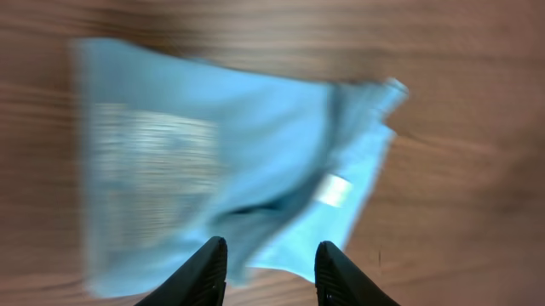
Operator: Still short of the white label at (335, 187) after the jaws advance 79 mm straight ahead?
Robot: Yes
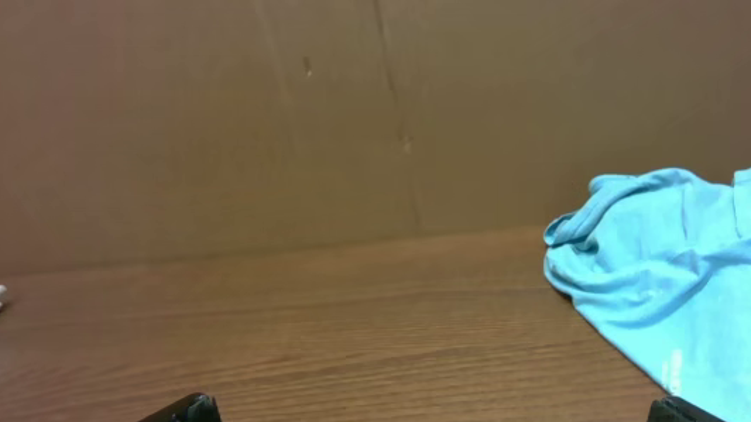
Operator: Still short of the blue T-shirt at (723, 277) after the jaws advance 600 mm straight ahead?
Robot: No
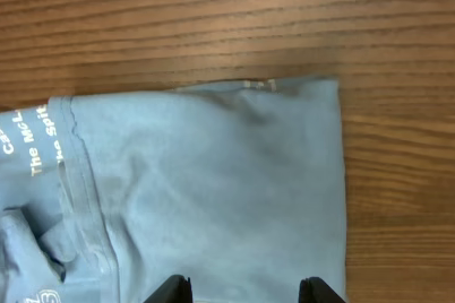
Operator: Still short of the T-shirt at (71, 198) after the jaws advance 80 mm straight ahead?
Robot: Yes
